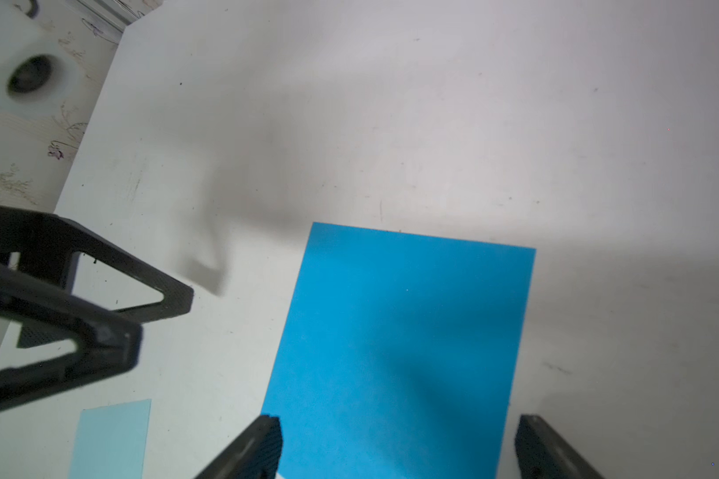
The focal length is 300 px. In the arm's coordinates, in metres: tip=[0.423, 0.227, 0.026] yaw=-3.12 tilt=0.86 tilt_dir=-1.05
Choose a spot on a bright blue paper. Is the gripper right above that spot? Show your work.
Bright blue paper: at (388, 394)
Where the gripper would land: (425, 418)
Offset right in the image ≈ -0.017 m
Offset up in the image ≈ 0.006 m
Image right, in the arm's axes = (cos(yaw), sin(yaw)) = (cos(-3.12), sin(-3.12)) = (-1.000, -0.022)
Image up, in the arm's axes = (-sin(yaw), cos(yaw)) = (0.022, -1.000)
Move = offset right × image right + offset up × image up = -0.017 × (-1.000, -0.022) + 0.006 × (0.022, -1.000) = (0.017, -0.006) m
Goal = tip + move = (0.423, 0.227) + (0.017, -0.006) = (0.440, 0.221) m
Distance to move = √(0.017² + (-0.006)²) = 0.018 m
Lined up (within 0.02 m)? 0.018 < 0.02, so yes
